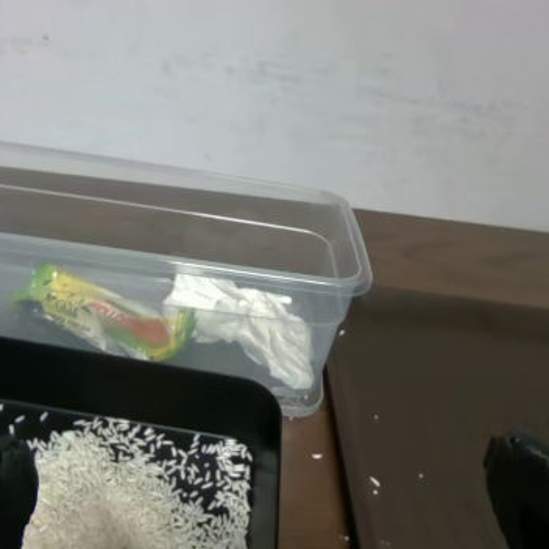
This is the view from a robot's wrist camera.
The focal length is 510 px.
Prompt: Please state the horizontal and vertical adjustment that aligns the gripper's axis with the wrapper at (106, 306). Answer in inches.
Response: To line the gripper up with the wrapper at (106, 306) in its own frame, it should move 3.4 in to the left and 2.6 in down.

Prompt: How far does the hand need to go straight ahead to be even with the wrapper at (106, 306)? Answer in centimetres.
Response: Projected onto the approach axis, the distance from the fingertips to the wrapper at (106, 306) comes to 18.1 cm.

